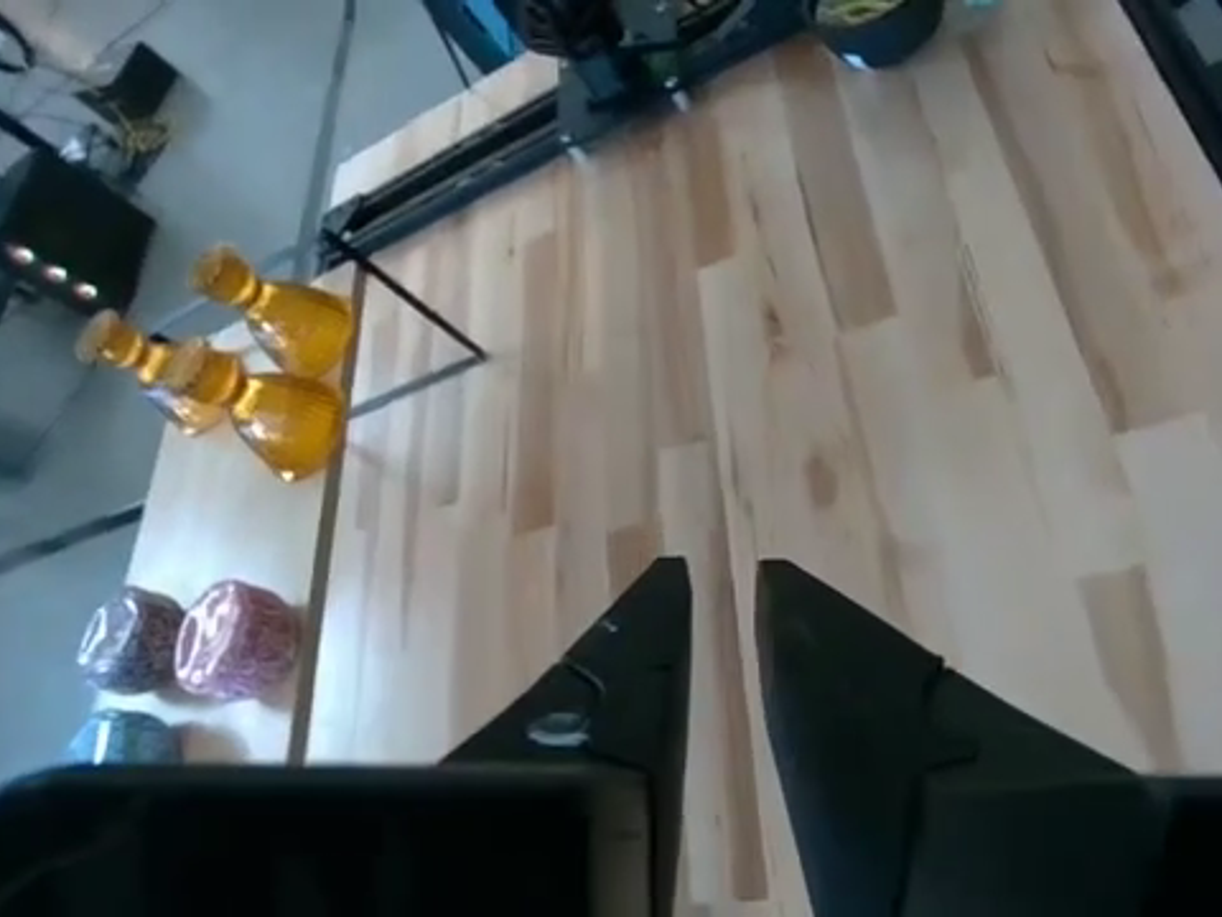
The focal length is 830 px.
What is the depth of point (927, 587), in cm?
44.7
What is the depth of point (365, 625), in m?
0.644
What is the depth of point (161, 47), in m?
4.060
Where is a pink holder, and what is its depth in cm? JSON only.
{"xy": [243, 627], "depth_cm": 42.5}
